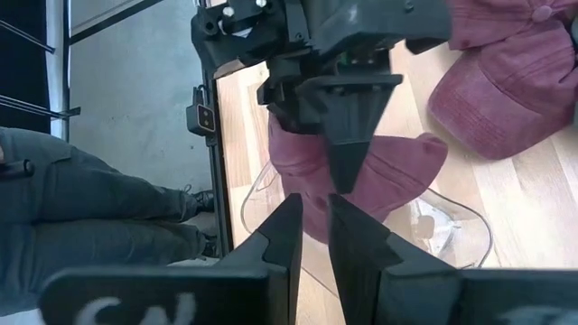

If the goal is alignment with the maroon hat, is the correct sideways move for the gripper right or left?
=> Right.
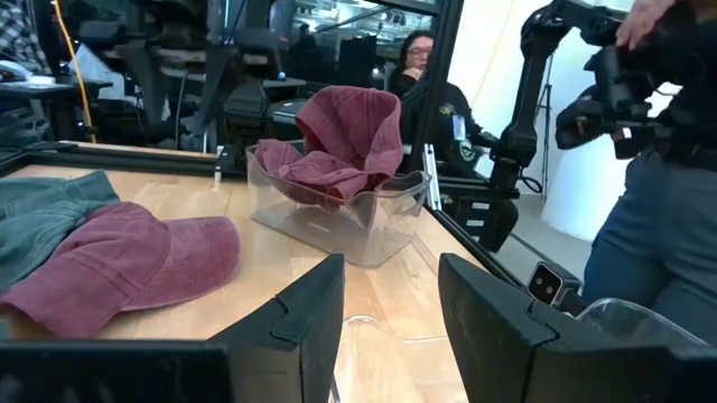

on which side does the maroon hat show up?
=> Left.
